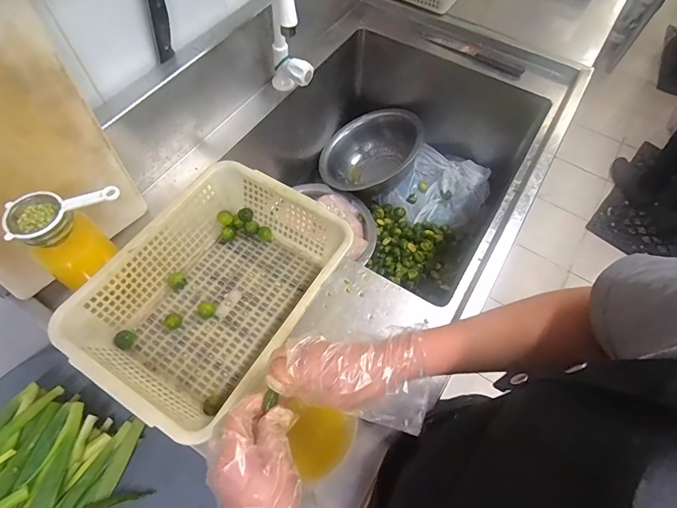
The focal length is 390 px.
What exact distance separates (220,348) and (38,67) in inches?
17.07

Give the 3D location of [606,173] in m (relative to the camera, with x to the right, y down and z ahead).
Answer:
(1.356, -0.406, 1.973)

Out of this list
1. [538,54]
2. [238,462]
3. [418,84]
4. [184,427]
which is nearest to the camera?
[238,462]

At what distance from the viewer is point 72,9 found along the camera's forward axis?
1.815ft

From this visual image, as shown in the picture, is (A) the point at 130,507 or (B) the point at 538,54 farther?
(B) the point at 538,54

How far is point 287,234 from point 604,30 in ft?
3.88

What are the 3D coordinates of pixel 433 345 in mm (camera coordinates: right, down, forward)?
(94, 90, 383)

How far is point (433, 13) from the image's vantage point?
994 millimetres

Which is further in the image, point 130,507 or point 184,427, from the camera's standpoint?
point 130,507

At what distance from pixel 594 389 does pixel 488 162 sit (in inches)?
41.57

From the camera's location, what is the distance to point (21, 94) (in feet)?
1.60

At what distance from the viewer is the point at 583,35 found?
117.7cm

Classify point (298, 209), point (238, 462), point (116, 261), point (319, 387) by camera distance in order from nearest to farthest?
point (238, 462) → point (319, 387) → point (116, 261) → point (298, 209)

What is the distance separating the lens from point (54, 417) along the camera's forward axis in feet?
1.92

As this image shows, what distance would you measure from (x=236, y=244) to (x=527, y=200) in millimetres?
525

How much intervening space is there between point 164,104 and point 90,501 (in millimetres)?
759

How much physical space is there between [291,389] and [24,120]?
484 mm

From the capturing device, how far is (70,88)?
0.53 meters

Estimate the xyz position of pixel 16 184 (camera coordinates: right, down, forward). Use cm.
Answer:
(-42.7, -9.2, 51.7)

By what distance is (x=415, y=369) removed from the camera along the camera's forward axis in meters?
0.37

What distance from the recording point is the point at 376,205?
111.5 centimetres

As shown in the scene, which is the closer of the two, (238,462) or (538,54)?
(238,462)

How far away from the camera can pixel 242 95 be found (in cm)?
90.0
